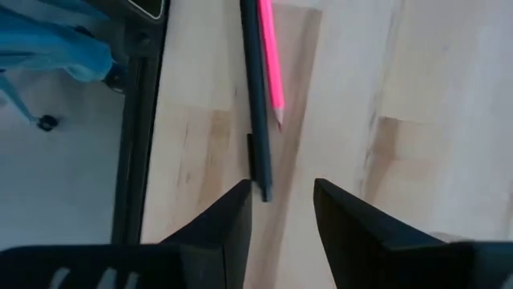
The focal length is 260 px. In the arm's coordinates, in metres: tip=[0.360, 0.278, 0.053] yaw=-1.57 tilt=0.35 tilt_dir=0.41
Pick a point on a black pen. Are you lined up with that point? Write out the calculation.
Black pen: pixel (259, 152)
Going straight down, the gripper lands at: (291, 171)
Gap right in the image ≈ -0.020 m
Gap up in the image ≈ 0.012 m
Image right, in the arm's axes = (cos(yaw), sin(yaw)) = (cos(-1.57), sin(-1.57)) = (0.001, -1.000)
Image up, in the arm's axes = (-sin(yaw), cos(yaw)) = (1.000, 0.001)
Move = gap right · image right + gap up · image up = -0.020 · (0.001, -1.000) + 0.012 · (1.000, 0.001) = (0.012, 0.020) m
New position = tip + move = (0.360, 0.278) + (0.012, 0.020) = (0.372, 0.298) m
Distance to move = √(0.012² + 0.020²) = 0.023 m
Lined up (within 0.02 m)? 0.023 ≥ 0.02, so no
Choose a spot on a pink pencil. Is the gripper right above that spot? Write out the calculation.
Pink pencil: pixel (278, 91)
Going straight down, the gripper lands at: (291, 171)
Gap right in the image ≈ -0.008 m
Gap up in the image ≈ 0.048 m
Image right, in the arm's axes = (cos(yaw), sin(yaw)) = (cos(-1.57), sin(-1.57)) = (0.001, -1.000)
Image up, in the arm's axes = (-sin(yaw), cos(yaw)) = (1.000, 0.001)
Move = gap right · image right + gap up · image up = -0.008 · (0.001, -1.000) + 0.048 · (1.000, 0.001) = (0.048, 0.008) m
New position = tip + move = (0.360, 0.278) + (0.048, 0.008) = (0.408, 0.286) m
Distance to move = √(0.048² + 0.008²) = 0.049 m
Lined up (within 0.02 m)? 0.049 ≥ 0.02, so no
